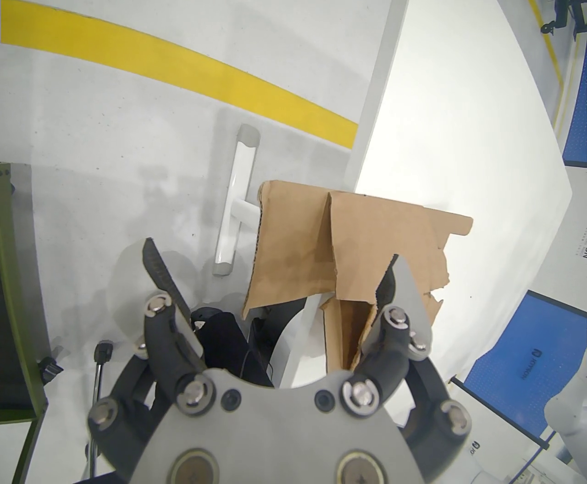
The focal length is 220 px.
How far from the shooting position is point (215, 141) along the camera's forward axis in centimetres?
66.0

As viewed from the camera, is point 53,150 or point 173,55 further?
point 173,55

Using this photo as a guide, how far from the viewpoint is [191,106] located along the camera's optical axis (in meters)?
0.601

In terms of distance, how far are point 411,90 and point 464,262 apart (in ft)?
0.839

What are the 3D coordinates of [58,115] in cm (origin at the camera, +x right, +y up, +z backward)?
(-52.8, 30.9, -47.2)

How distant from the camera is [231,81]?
0.631 meters

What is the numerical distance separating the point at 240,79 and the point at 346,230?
0.715 m

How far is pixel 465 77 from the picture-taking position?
0.156 m

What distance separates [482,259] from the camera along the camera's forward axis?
328 millimetres

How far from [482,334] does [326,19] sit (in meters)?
1.095

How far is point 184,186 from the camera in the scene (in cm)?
65.6

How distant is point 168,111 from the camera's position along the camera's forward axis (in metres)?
0.579

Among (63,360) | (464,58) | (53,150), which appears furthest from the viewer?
(63,360)

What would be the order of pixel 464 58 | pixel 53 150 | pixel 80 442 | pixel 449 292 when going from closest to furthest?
1. pixel 464 58
2. pixel 449 292
3. pixel 53 150
4. pixel 80 442

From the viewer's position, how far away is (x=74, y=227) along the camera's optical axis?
0.553 meters

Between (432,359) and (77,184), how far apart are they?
0.897 metres

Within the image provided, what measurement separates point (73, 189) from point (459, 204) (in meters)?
0.783

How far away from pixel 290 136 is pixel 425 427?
83.4cm

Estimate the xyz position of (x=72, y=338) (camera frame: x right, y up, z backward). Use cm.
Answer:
(-63.0, -28.0, -62.1)

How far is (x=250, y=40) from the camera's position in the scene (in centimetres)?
61.8

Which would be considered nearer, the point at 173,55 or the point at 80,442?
the point at 173,55

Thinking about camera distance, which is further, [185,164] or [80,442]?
[80,442]

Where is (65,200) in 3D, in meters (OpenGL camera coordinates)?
(-0.547, 0.117, -0.526)
